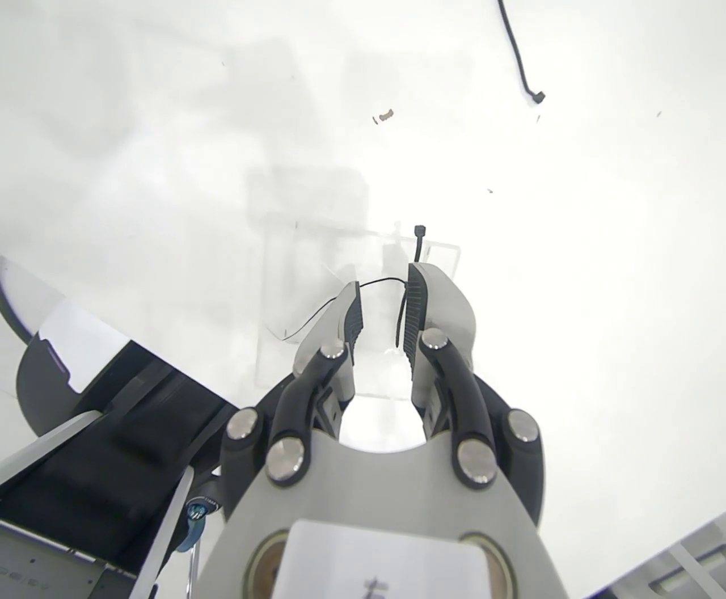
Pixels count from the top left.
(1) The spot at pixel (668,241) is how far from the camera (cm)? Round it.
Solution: Roughly 18 centimetres.
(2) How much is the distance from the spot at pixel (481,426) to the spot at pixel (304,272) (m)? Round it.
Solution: Roughly 0.13 metres.
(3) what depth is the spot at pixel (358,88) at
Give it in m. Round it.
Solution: Roughly 0.14 metres.
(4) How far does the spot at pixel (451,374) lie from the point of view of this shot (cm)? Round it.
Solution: Roughly 7 centimetres.
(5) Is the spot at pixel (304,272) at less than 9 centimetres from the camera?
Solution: No.
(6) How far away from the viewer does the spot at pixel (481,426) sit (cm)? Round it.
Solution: Roughly 6 centimetres.
